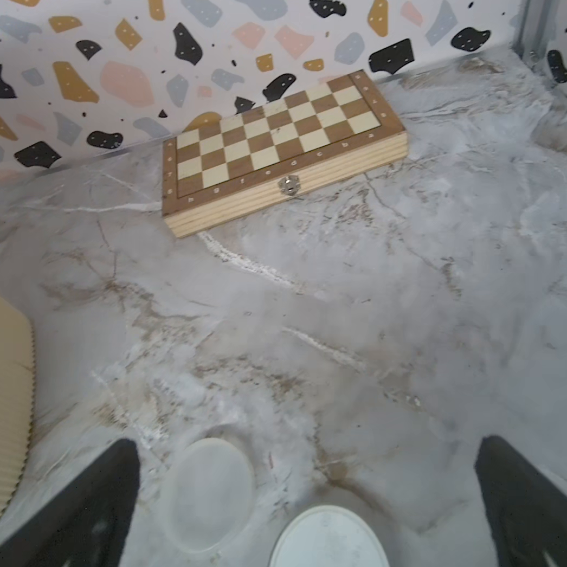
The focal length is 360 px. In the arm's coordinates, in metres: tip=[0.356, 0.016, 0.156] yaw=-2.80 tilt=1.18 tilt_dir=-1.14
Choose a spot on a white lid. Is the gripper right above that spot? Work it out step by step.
White lid: at (328, 543)
Going straight down, the gripper lands at: (360, 520)
Offset right in the picture ≈ -0.017 m
Offset up in the picture ≈ -0.009 m
Picture right, in the arm's axes = (cos(yaw), sin(yaw)) = (cos(-2.80), sin(-2.80)) = (-0.942, -0.335)
Picture up, in the arm's axes = (-sin(yaw), cos(yaw)) = (0.335, -0.942)
Move = offset right × picture right + offset up × picture up = -0.017 × (-0.942, -0.335) + (-0.009) × (0.335, -0.942) = (0.013, 0.014) m
Goal = tip + move = (0.356, 0.016) + (0.013, 0.014) = (0.369, 0.030) m
Length of the move = √(0.013² + 0.014²) = 0.019 m
Lined up (within 0.02 m)? 0.019 < 0.02, so yes
